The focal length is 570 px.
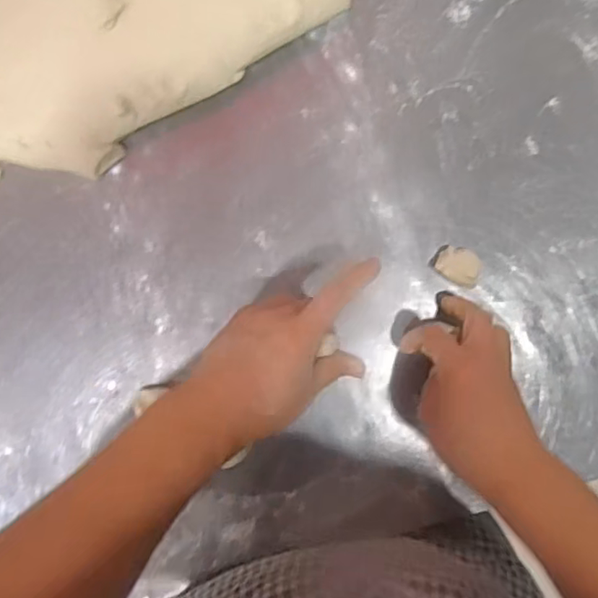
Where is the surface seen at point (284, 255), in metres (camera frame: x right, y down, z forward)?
(-0.012, -0.038, 0.492)

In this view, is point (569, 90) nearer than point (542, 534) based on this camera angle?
No

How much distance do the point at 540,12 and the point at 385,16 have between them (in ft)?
0.450

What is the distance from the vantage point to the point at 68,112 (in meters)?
0.453

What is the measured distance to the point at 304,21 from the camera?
45.7 cm

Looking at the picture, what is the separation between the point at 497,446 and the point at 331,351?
12.7 cm

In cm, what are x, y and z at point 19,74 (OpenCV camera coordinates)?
(-22.5, -18.2, 45.1)

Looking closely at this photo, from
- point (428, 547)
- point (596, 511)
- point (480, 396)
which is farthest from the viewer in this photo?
point (428, 547)

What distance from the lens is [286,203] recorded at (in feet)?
1.607

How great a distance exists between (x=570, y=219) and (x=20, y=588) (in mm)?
463

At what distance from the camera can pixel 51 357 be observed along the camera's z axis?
0.492 m

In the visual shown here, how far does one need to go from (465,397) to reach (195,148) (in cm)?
29.5

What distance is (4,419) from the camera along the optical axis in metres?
0.491

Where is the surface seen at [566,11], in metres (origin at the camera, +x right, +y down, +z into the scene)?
(0.236, -0.254, 0.481)

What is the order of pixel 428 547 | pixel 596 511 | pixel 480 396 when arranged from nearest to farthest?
1. pixel 596 511
2. pixel 480 396
3. pixel 428 547

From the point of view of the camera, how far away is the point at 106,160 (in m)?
0.477

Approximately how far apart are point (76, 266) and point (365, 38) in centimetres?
31.9

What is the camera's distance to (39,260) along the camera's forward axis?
49.4 centimetres

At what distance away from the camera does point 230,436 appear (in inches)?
14.05

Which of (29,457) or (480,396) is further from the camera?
(29,457)

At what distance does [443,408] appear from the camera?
1.329 ft

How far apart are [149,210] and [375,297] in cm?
20.8
